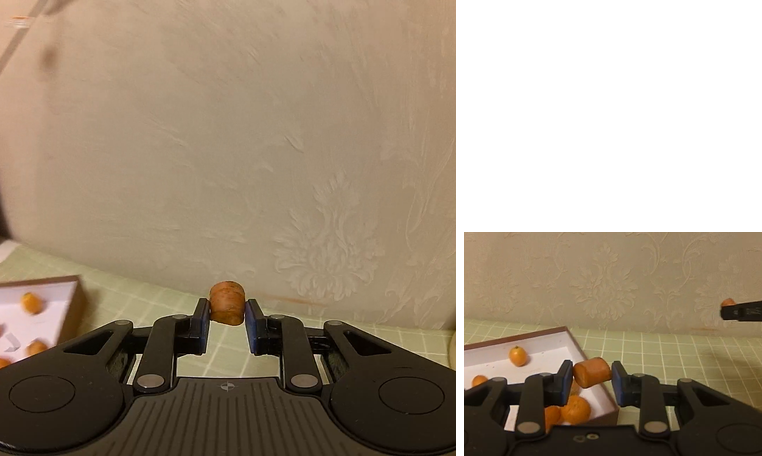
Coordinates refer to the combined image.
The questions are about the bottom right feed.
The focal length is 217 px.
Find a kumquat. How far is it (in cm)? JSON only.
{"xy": [517, 355], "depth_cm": 34.9}
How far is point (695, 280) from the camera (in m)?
0.42
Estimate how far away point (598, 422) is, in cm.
22.4
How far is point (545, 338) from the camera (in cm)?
39.0
